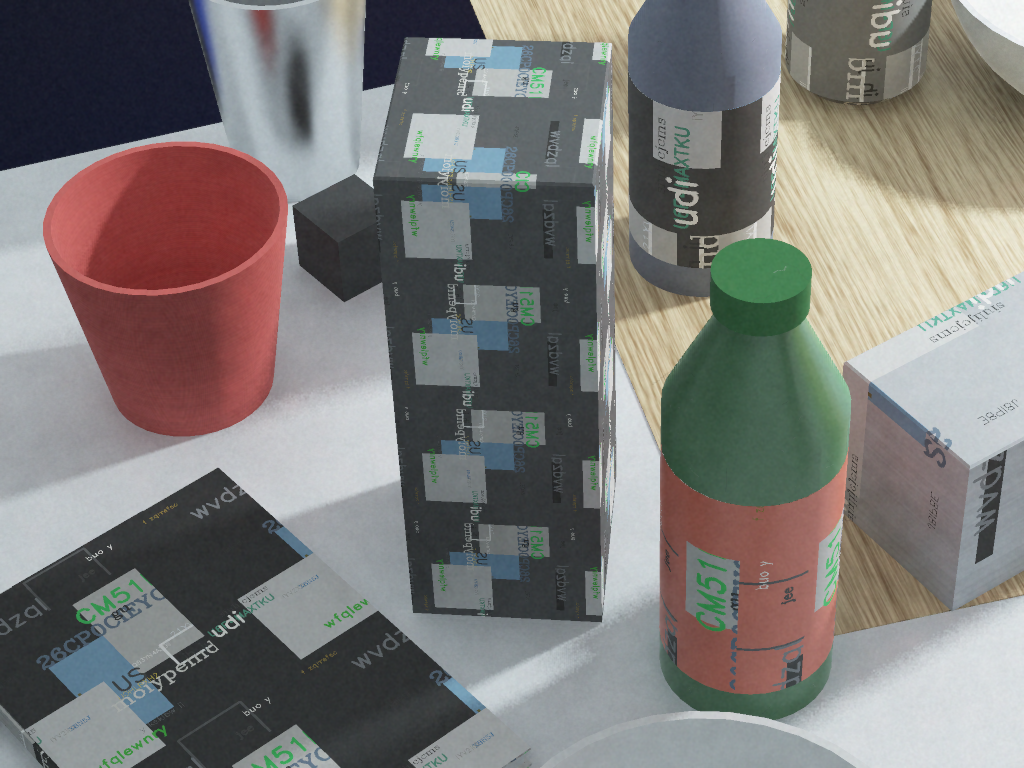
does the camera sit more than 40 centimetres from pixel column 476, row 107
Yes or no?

Yes

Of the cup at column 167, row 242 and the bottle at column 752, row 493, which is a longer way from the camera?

The cup

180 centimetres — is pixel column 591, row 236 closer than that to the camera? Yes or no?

Yes

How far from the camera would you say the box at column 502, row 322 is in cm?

78.1 centimetres

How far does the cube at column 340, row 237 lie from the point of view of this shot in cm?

98.5 centimetres

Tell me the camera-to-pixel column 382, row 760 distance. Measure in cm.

81.9 centimetres

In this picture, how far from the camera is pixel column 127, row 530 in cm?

90.1 centimetres

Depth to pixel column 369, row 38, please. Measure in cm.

150.2 centimetres

